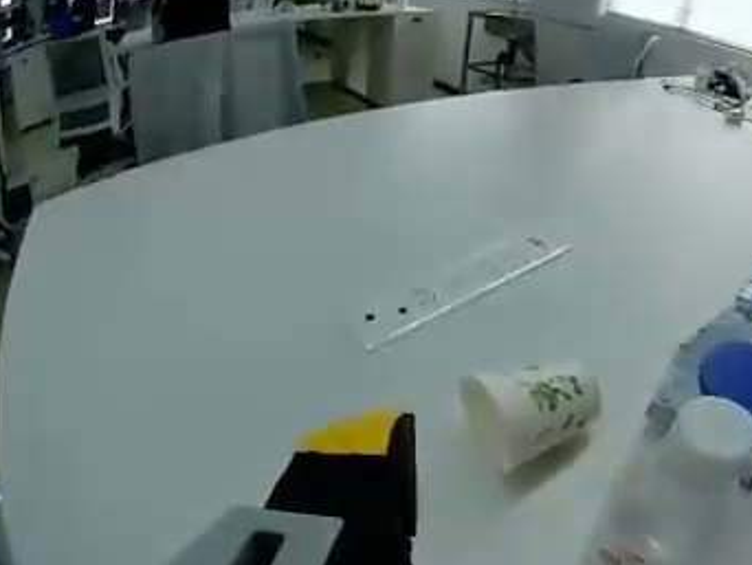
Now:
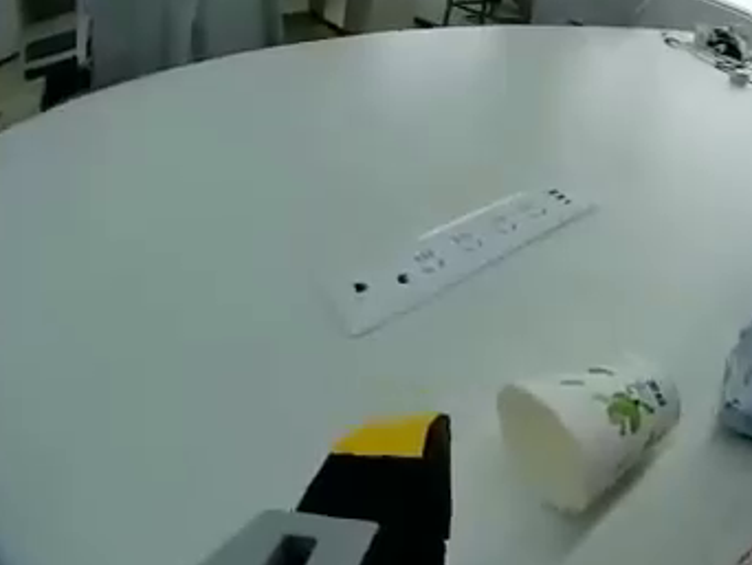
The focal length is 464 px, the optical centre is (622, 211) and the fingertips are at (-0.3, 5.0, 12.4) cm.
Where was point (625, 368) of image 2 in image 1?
[556, 368]
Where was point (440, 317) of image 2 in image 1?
[430, 338]
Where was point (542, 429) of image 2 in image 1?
[484, 407]
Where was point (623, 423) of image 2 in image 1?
[541, 403]
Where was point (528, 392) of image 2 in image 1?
[479, 380]
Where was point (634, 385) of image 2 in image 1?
[556, 378]
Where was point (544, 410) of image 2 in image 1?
[485, 392]
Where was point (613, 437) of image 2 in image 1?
[532, 412]
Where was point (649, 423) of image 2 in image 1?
[567, 407]
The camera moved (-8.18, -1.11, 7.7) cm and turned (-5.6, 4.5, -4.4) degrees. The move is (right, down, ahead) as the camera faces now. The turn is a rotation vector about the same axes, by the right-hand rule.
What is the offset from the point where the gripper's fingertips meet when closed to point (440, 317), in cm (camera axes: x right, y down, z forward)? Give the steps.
Match in image 1: (430, 338)
Lens distortion: too large to triangulate
Depth ≈ 29.5 cm
Right of the camera ≈ -12.4 cm
Down from the camera ≈ 7.3 cm
From the fingertips = (right, down, depth) - fingertips = (-12.4, 7.3, 29.5) - (-0.3, 5.0, 12.4) = (-12.1, 2.3, 17.1) cm
If I closed now, would that point be between the fingertips? no
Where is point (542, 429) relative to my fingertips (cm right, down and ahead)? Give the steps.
Match in image 1: (484, 407)
Lens distortion: too large to triangulate
Depth ≈ 20.1 cm
Right of the camera ≈ -3.8 cm
Down from the camera ≈ 10.4 cm
From the fingertips = (right, down, depth) - fingertips = (-3.8, 10.4, 20.1) - (-0.3, 5.0, 12.4) = (-3.5, 5.4, 7.7) cm
If I closed now, would that point be between the fingertips? no
